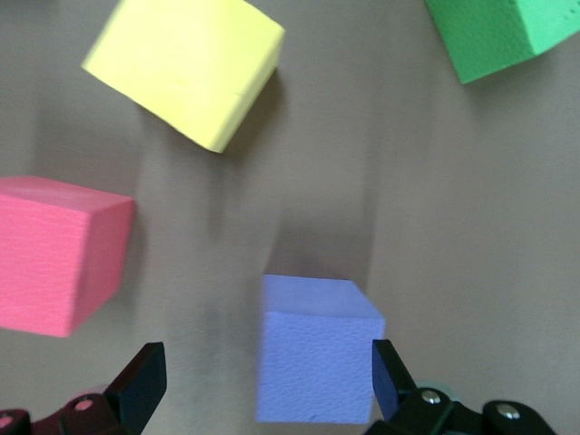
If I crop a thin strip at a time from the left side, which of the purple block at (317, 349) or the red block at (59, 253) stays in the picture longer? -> The purple block.
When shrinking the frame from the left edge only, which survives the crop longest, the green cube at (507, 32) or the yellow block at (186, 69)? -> The green cube.
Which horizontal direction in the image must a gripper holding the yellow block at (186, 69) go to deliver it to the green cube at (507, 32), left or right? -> Right.
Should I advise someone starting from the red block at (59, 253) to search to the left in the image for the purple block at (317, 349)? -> No.
